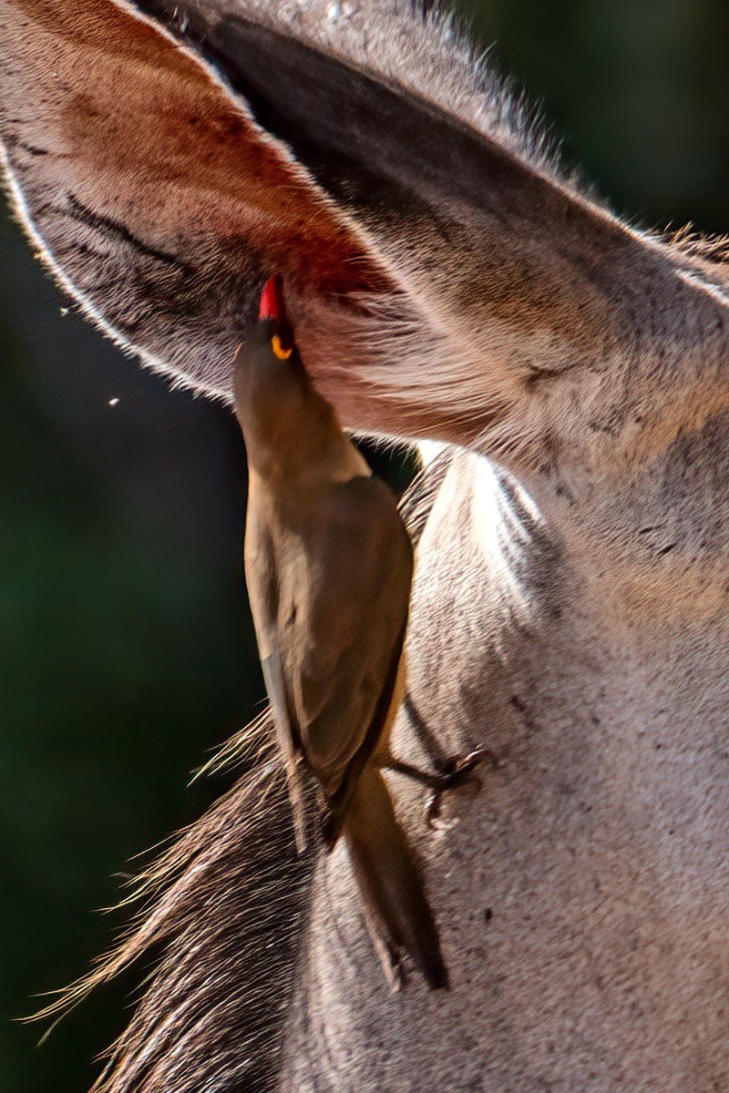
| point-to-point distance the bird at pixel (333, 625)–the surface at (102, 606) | 16.9 cm |
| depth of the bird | 42.2 cm |
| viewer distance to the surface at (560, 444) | 42.4 cm |
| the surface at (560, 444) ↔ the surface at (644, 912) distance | 13.5 cm |
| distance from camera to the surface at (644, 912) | 45.0 cm |
